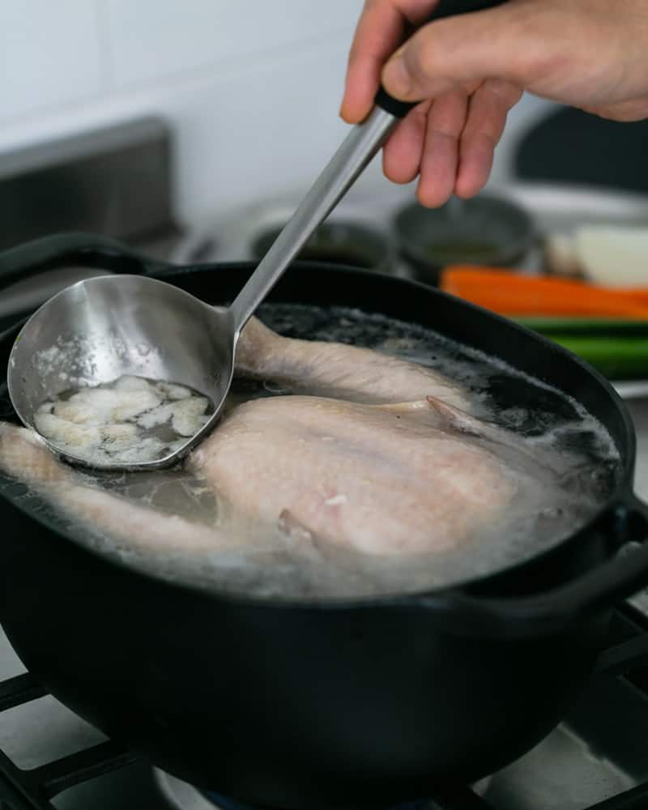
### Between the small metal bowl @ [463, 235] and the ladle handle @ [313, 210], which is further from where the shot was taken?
The small metal bowl.

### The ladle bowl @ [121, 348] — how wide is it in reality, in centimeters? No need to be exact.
Approx. 10cm.

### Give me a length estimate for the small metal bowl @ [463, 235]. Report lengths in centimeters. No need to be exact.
Approx. 9cm.

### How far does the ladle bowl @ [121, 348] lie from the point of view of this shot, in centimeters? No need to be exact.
Approx. 74cm.

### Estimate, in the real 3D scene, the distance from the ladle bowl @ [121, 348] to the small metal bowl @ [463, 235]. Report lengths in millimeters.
Approx. 390mm.

